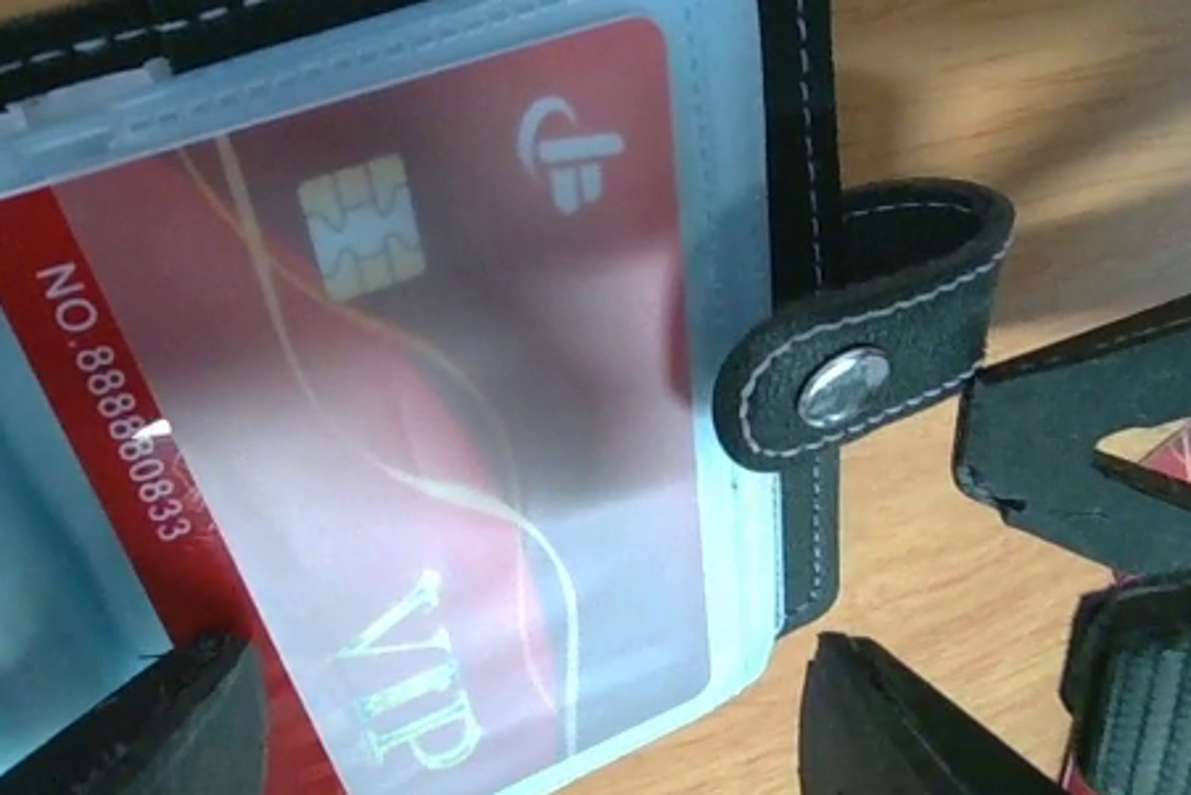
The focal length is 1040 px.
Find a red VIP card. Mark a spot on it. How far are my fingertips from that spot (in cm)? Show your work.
Where the fingertips would meet: at (532, 691), depth ~ 9.5 cm
Red VIP card: at (355, 347), depth ~ 8.5 cm
Forward = object depth - fingertip depth = 8.5 - 9.5 = -1.0 cm
Right of the fingertips ~ -1.5 cm
Down from the fingertips ~ -3.2 cm
Straight-line distance = sqrt(forward**2 + right**2 + down**2) = sqrt((-1.0)**2 + (-1.5)**2 + (-3.2)**2) = 3.7 cm
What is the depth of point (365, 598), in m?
0.096
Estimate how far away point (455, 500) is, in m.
0.095
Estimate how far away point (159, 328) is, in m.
0.079
